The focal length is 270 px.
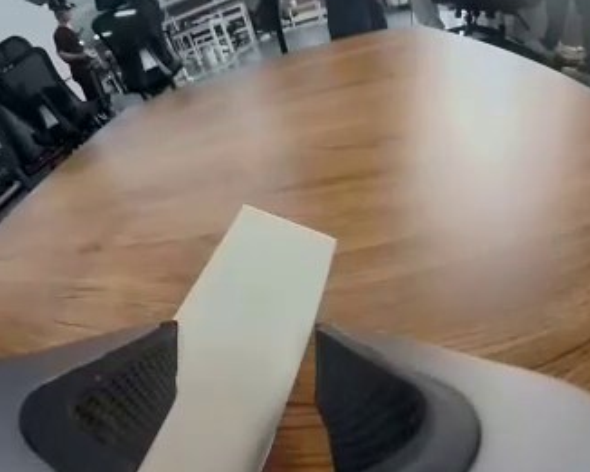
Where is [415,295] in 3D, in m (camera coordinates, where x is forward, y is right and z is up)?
(0.148, 0.066, -0.033)

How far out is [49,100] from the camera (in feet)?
3.920

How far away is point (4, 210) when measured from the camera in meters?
1.684

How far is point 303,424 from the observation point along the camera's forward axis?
0.114 meters

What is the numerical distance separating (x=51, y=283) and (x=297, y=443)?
10.53 inches

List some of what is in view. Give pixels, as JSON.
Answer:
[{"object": "block", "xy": [243, 353]}]

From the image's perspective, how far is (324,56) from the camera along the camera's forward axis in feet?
1.867

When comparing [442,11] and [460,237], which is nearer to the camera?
[460,237]

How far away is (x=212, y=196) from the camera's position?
25.6 centimetres

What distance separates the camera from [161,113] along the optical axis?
1.873ft

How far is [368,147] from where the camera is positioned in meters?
0.258

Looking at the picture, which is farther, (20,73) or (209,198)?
(20,73)

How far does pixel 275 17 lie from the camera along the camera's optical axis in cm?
136.3

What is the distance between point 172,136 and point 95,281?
308 mm

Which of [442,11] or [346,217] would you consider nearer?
[346,217]

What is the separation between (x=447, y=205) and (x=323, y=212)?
9.0 cm

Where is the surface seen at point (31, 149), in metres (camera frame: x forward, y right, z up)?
(2.134, -2.988, 0.925)

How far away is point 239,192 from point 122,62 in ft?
6.965
